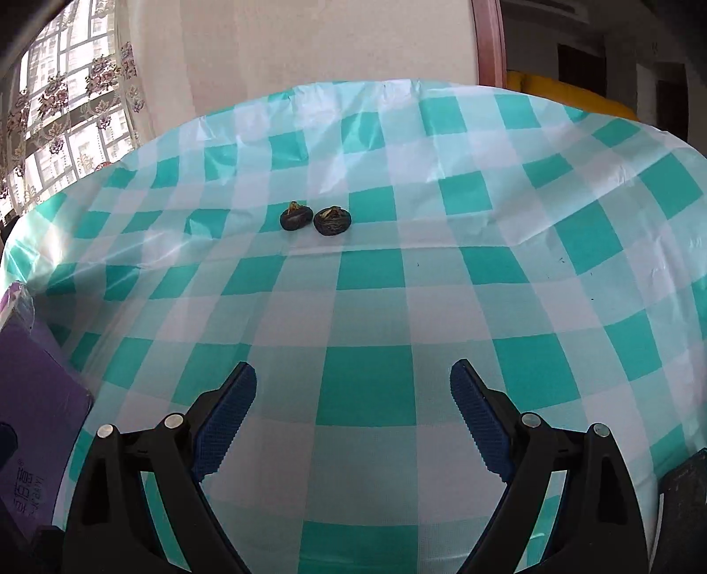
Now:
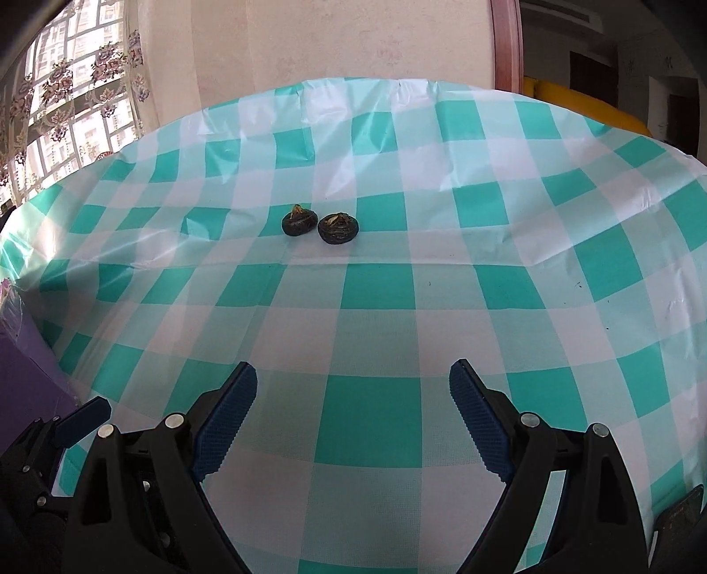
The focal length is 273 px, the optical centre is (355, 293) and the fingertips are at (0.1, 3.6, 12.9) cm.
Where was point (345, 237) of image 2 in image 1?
[338, 228]
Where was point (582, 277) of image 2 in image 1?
[564, 252]
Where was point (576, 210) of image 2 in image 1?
[555, 191]
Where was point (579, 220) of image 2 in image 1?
[558, 201]
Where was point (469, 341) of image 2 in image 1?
[457, 313]
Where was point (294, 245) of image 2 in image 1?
[291, 238]
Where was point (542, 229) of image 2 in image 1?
[524, 212]
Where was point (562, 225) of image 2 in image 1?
[542, 207]
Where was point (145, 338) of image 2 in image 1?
[154, 330]
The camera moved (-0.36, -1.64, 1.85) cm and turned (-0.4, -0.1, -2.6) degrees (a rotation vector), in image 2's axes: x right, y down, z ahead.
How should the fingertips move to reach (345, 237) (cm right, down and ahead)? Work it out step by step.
In image 1: (338, 228)
Lens distortion: small
Without the rotation = (338, 228) rotated by (0.4, 0.1, 2.6) degrees = (341, 225)
Disparity in y = 225 − 237 = -12 px
Pixels from centre = 225 − 293 = -68 px
Depth = (focal length × move down − pixels from centre × move ahead) ÷ disparity = (273 × (-1.64) − (-68) × 1.85) ÷ (-12) = (-447.72 − (-125.8)) ÷ (-12) = -321.92 ÷ (-12) = 26.8 cm
Right of the camera = (x − centre x) × depth ÷ focal length = (345 − 355) × 26.8 ÷ 273 = -1.0 cm
Down from the camera = (y − centre y) × depth ÷ focal length = (237 − 293) × 26.8 ÷ 273 = -5.5 cm
Offset = (right, down, depth) − fingertips = (-1.0, -5.5, 26.8) − (0.1, 3.6, 12.9) = (-1.1, -9.1, 13.9) cm
Would closing now pinch that exact spot? no
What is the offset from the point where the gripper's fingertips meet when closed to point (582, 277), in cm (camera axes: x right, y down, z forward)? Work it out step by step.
In image 1: (564, 252)
Lens distortion: too large to triangulate
Depth by eye ≈ 18.3 cm
Right of the camera ≈ 20.5 cm
Down from the camera ≈ -1.5 cm
Offset = (right, down, depth) − fingertips = (20.5, -1.5, 18.3) − (0.1, 3.6, 12.9) = (20.4, -5.1, 5.4) cm
Would closing now pinch that exact spot? no
